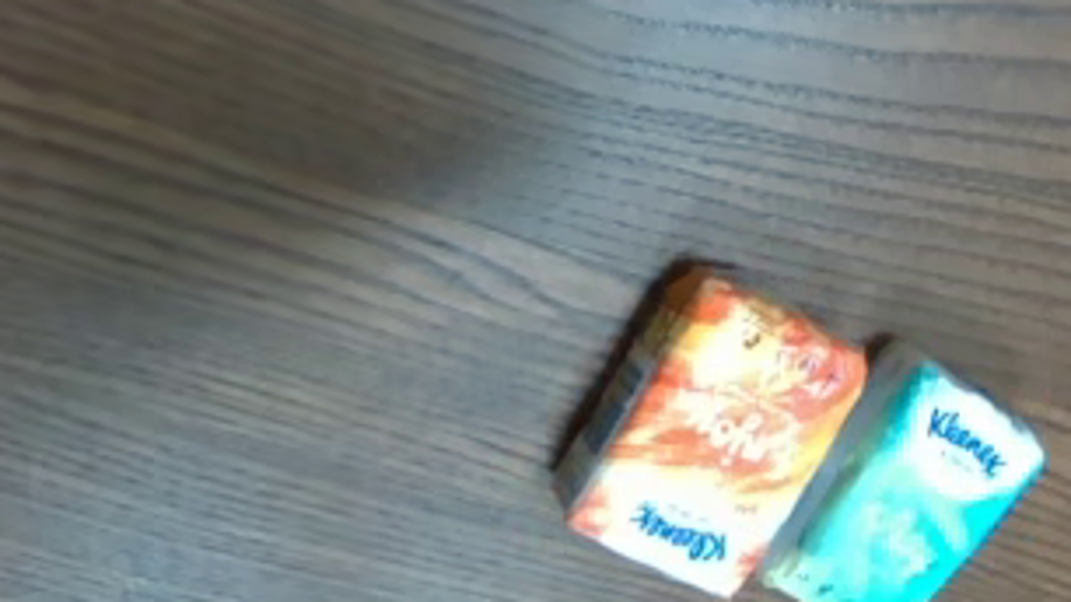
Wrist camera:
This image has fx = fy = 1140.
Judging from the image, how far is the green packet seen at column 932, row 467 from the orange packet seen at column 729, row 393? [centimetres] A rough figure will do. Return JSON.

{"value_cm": 6}

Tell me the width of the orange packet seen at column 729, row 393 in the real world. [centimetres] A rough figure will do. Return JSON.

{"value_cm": 6}

